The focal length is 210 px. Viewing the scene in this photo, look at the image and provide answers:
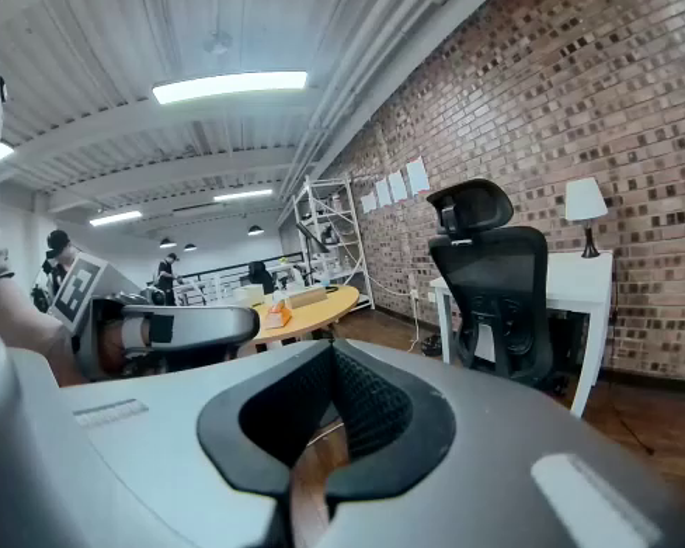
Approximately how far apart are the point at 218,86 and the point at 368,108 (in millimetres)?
1607

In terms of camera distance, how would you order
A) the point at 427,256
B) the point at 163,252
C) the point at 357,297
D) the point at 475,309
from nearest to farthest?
the point at 475,309 → the point at 357,297 → the point at 427,256 → the point at 163,252

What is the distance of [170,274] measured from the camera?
10.572 ft

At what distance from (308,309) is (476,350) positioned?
0.82 meters

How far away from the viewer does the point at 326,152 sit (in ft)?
10.45

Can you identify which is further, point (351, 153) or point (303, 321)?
point (351, 153)

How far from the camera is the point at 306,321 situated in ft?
3.16

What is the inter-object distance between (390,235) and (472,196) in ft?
5.48

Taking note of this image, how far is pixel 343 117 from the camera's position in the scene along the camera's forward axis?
7.814 feet

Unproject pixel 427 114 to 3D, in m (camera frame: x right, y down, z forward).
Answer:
(0.709, -1.252, 1.350)

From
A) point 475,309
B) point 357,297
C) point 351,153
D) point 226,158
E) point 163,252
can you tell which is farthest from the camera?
point 163,252

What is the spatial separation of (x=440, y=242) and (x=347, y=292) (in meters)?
0.67

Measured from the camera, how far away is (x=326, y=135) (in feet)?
8.31

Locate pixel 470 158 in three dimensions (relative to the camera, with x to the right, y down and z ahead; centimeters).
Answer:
(89.9, -76.1, 119.7)

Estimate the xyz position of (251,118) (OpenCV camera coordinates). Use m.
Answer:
(-1.249, -2.098, 2.274)

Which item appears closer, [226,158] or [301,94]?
[301,94]

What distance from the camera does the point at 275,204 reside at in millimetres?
4780

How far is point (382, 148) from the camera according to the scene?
196.9 cm

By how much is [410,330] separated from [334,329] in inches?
35.60

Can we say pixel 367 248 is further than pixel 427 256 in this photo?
Yes

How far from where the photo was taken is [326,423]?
3.820 feet

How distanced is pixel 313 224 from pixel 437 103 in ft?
6.56

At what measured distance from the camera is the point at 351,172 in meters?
2.66
